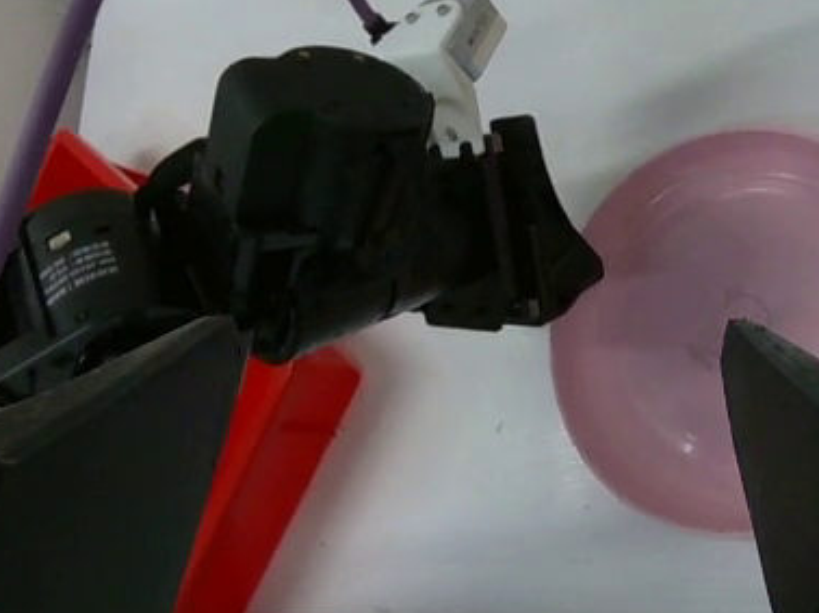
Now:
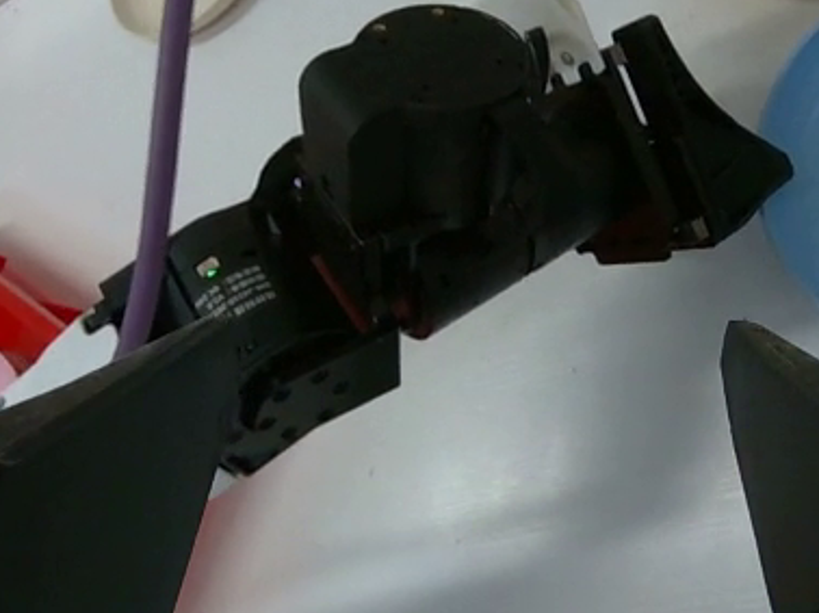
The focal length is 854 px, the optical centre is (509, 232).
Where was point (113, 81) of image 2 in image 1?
[260, 5]
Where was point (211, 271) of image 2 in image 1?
moved
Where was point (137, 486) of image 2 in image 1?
on the gripper
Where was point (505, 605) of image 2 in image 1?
[629, 578]
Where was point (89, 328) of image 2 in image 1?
moved
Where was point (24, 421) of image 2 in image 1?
on the gripper
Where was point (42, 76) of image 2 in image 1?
out of view
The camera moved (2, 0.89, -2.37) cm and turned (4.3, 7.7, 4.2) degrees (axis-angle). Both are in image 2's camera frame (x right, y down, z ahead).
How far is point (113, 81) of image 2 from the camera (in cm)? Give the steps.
Same point in image 1: (260, 5)
Lens distortion: small
With the camera's turn undone = (260, 5) rotated by (-4.3, -7.7, -4.2) degrees = (120, 86)
Shift in x = 120 - 113 = 7 px, too small to triangulate
Estimated depth ~ 76.8 cm
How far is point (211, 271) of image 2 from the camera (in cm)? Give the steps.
Same point in image 1: it moved, so can't triangulate
Estimated depth ~ 28.1 cm
